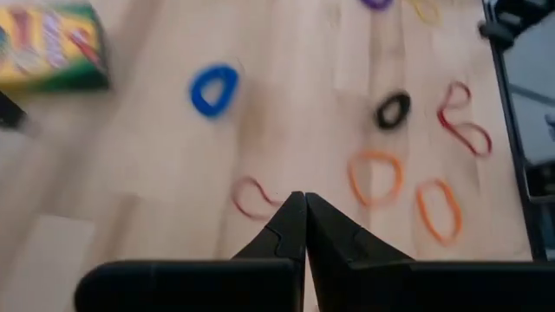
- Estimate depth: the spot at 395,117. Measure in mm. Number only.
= 319
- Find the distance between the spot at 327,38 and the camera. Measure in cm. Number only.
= 33.7
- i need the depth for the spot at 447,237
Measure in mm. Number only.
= 284
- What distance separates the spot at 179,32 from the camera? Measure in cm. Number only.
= 29.0
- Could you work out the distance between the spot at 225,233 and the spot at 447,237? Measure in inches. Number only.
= 8.8
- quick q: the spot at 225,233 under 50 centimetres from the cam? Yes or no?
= yes
